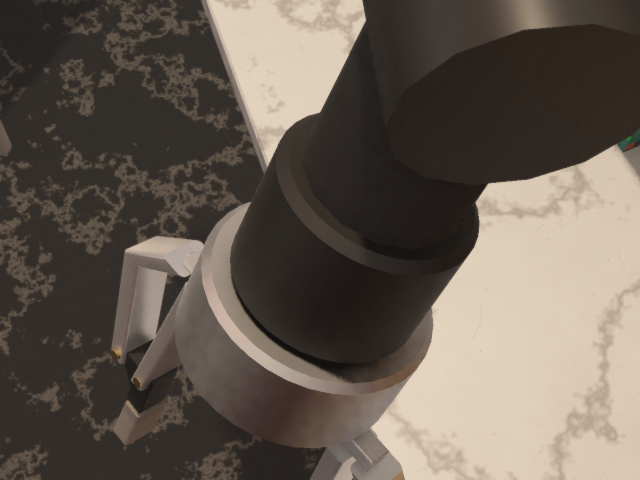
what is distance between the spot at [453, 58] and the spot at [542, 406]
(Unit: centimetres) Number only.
53.9
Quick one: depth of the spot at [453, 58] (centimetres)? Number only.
22.9
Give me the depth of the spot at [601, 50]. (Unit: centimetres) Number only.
23.3
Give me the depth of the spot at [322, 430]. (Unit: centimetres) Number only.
34.2
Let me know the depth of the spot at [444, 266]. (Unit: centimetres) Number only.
30.5
